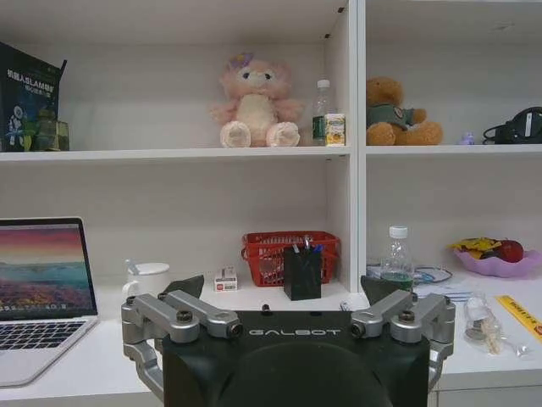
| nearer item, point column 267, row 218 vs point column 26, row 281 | point column 26, row 281 |
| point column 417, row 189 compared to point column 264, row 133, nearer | point column 264, row 133 |
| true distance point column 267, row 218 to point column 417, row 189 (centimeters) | 47.2 |
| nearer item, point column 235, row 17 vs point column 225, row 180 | point column 235, row 17 |
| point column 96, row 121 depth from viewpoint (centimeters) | 95.4 |
